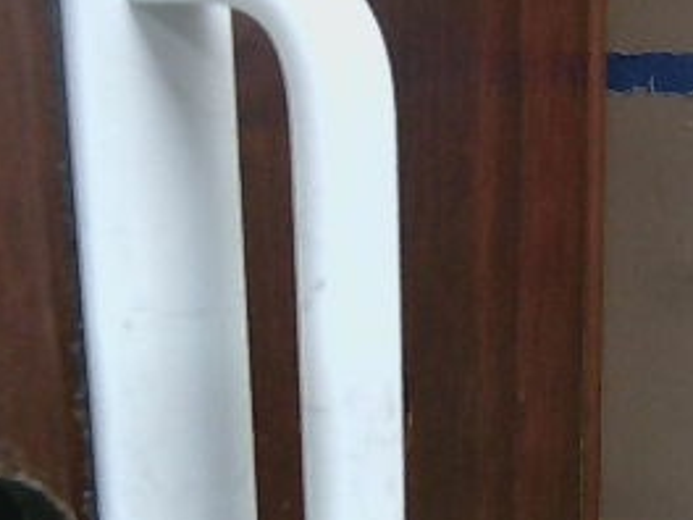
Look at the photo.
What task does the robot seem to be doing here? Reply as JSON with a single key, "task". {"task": "reaching for or pulling a handle, perhaps to open something"}
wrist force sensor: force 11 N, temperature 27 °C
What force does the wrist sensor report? 11 N
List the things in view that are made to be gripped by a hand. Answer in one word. Handle
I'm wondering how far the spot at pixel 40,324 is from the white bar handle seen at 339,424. 3.8 centimeters.
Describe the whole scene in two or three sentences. A white bar handle with a rounded upper corner stands upright on a white backing strip, in front of dark reddish-brown wood. To the right is a plain brownish surface with a short blue strip near the top. Part of something black shows in the bottom left corner.
